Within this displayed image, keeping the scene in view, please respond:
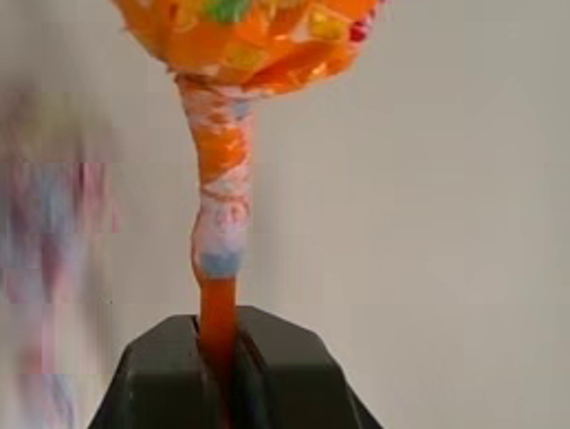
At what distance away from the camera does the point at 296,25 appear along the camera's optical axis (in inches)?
3.22

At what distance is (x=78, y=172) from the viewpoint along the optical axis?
0.125 meters

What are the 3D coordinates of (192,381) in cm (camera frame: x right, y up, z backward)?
(-0.8, -1.5, -7.5)

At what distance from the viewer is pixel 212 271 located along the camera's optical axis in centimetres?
8.9

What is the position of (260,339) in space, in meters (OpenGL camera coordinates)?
(-0.003, -0.012, -0.085)

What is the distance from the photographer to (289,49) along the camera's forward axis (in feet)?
0.271

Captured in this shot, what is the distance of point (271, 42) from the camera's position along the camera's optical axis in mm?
82

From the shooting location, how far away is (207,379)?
0.251ft

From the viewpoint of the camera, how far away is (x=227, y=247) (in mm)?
89

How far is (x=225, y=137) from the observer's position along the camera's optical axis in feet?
0.288

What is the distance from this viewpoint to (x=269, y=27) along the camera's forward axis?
8.1 centimetres
